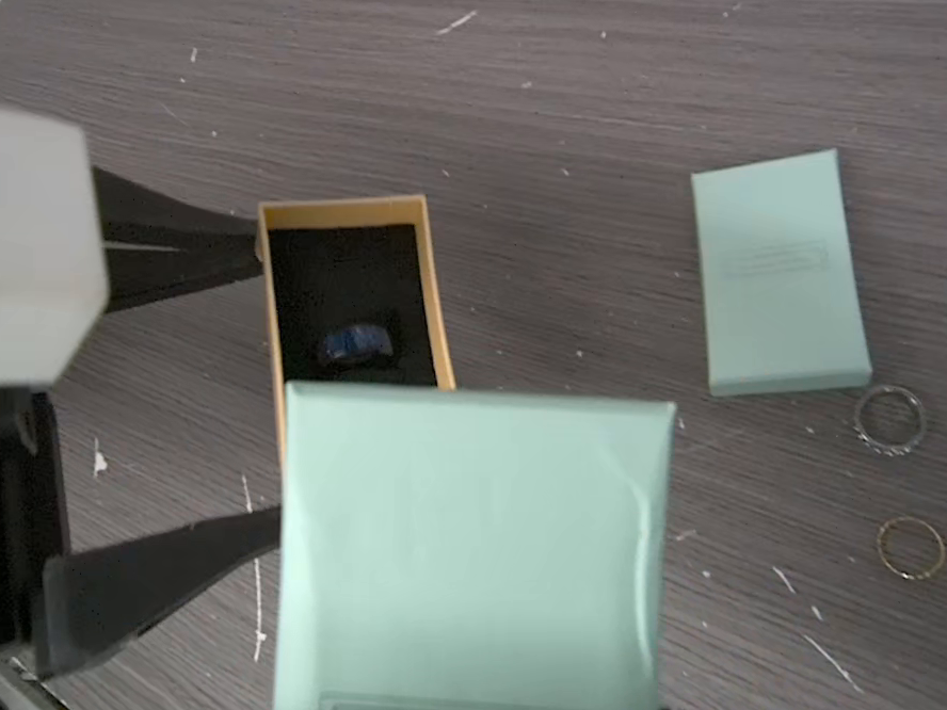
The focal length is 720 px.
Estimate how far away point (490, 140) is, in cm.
35.9
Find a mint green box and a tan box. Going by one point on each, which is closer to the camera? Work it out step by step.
Mint green box: pixel (786, 339), depth ≈ 24.6 cm
Tan box: pixel (346, 255), depth ≈ 20.5 cm
Depths: 20.5 < 24.6
Answer: tan box
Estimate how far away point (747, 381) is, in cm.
25.0
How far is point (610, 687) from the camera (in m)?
0.08
